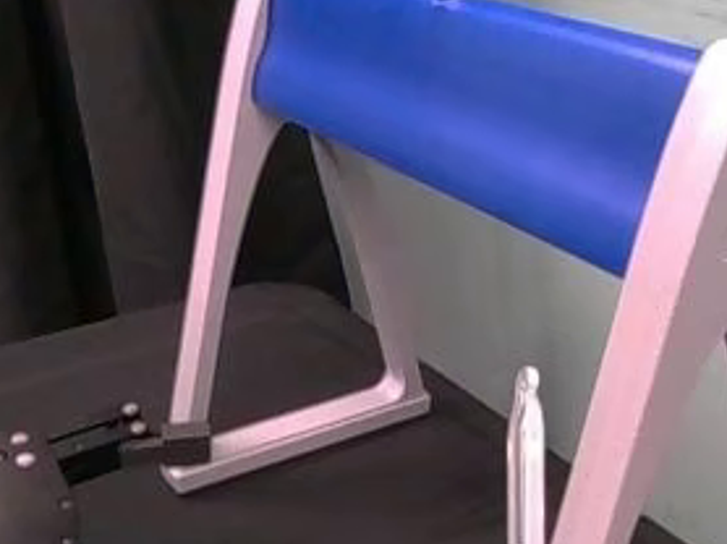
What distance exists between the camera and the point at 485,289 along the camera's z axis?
1123mm

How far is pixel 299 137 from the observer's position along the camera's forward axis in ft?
3.832

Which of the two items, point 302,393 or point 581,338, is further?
point 581,338

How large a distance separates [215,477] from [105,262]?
55.5 cm

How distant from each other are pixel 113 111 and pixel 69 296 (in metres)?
0.245

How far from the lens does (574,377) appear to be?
101.8 centimetres

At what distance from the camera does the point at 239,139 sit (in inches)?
20.42

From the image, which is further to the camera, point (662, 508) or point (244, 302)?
point (662, 508)

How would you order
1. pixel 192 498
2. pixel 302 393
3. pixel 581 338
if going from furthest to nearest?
1. pixel 581 338
2. pixel 302 393
3. pixel 192 498

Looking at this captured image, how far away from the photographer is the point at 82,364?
2.335 feet

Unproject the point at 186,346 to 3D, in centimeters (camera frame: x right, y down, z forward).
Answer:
(-9.2, 4.0, 55.1)

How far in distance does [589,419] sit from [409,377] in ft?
1.080

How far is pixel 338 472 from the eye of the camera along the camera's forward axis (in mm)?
581

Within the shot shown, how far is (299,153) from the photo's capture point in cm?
117.2

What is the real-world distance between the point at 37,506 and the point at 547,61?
228 mm

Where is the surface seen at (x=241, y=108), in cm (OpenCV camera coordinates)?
(-5.7, -7.7, 51.4)

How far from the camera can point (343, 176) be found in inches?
22.15

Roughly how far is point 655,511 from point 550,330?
209 millimetres

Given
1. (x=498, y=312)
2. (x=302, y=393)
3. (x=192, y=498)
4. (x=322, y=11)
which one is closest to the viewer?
(x=322, y=11)

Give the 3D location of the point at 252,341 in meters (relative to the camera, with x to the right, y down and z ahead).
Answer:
(-0.078, 0.051, 0.743)

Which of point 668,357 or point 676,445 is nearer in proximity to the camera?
point 668,357

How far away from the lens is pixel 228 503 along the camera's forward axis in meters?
0.560

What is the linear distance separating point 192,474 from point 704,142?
37.0 cm
